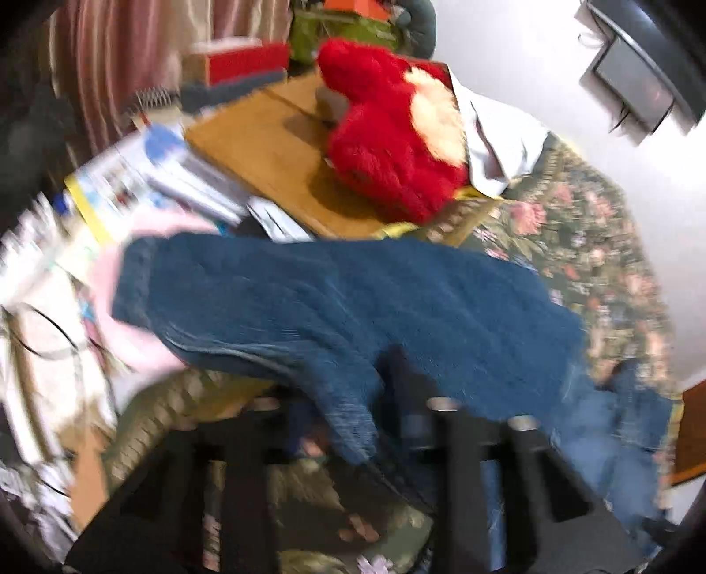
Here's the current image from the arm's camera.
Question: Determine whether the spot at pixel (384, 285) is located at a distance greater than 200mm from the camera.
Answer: No.

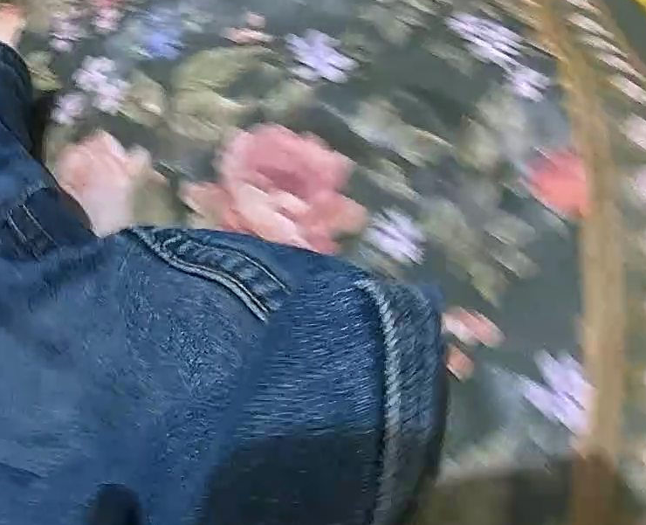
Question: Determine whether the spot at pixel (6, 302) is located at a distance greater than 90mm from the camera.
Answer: Yes.

